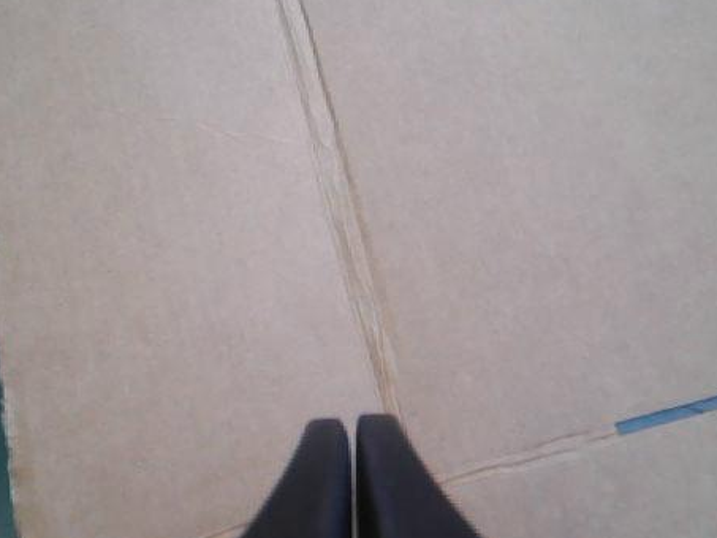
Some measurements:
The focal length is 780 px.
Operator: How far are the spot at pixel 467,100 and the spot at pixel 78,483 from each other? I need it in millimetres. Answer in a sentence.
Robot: A straight line from the spot at pixel 467,100 to the spot at pixel 78,483 would be 158 mm long.
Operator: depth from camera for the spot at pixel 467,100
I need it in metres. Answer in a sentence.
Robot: The spot at pixel 467,100 appears at a camera distance of 0.240 m.
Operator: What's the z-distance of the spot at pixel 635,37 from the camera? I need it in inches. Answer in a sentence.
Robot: The depth of the spot at pixel 635,37 is 9.6 in.
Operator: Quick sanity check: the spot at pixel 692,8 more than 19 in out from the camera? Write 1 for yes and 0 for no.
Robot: 0
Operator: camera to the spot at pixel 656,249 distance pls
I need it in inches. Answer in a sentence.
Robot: The distance from the camera to the spot at pixel 656,249 is 8.8 in.
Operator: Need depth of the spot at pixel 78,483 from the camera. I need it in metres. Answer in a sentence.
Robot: The depth of the spot at pixel 78,483 is 0.215 m.
